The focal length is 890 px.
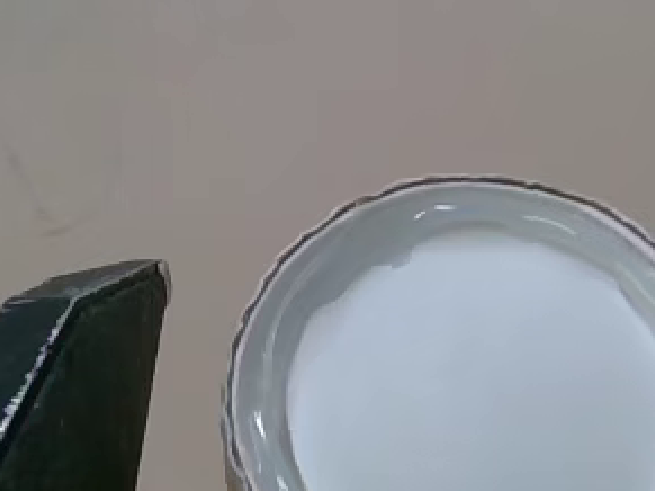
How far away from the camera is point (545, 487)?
3.33 inches

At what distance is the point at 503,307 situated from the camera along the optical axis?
0.10 meters

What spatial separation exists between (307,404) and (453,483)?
0.02 m

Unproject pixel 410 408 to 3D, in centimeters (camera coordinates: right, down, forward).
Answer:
(0.9, 1.7, 9.0)

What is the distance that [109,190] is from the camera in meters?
0.21

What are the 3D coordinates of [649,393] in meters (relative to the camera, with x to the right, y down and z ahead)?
(0.033, 0.015, 0.089)

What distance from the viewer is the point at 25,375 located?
6.8 cm

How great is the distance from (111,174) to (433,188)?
0.12m

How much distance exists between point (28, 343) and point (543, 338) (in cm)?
5.2

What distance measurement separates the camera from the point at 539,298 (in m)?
0.10

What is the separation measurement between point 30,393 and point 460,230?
0.05 m

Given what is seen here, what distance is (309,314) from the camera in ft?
0.32

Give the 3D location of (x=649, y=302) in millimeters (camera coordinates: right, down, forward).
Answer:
(35, 6, 96)

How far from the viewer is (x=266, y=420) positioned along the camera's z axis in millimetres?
91

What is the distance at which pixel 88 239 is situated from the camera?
0.653ft

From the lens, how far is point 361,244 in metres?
0.10
